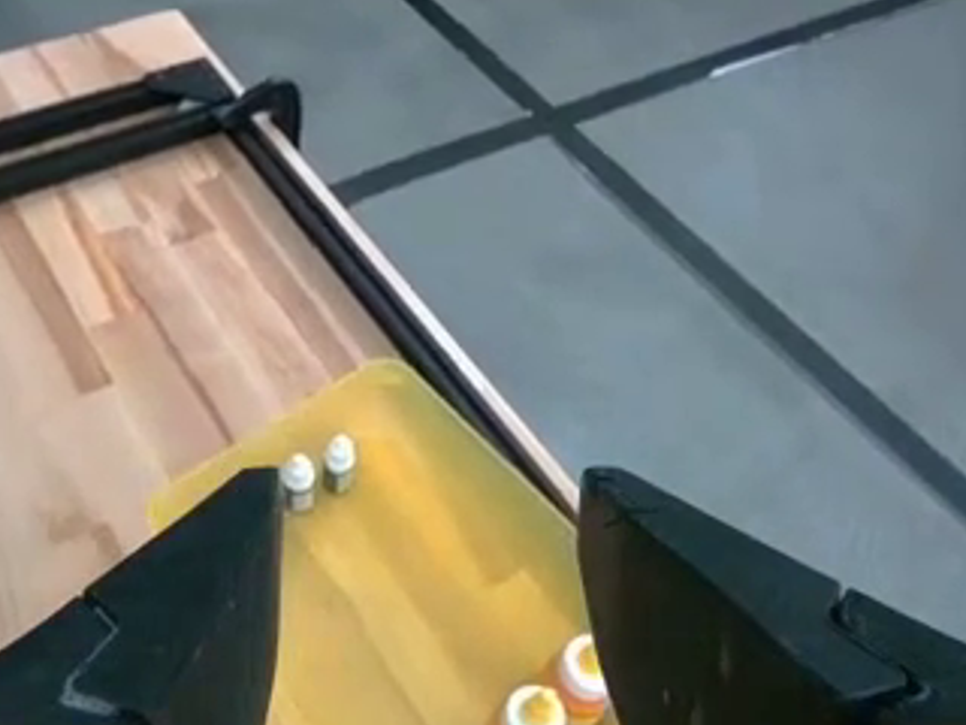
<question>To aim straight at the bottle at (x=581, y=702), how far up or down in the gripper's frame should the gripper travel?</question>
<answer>259 millimetres down.</answer>
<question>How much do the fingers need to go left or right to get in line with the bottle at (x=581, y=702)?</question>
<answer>95 millimetres right.</answer>
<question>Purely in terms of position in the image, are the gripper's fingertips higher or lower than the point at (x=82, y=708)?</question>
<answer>Higher.</answer>
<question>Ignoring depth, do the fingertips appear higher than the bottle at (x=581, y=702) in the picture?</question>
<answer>Yes.</answer>
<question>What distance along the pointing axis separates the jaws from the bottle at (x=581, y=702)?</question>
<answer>276 millimetres.</answer>
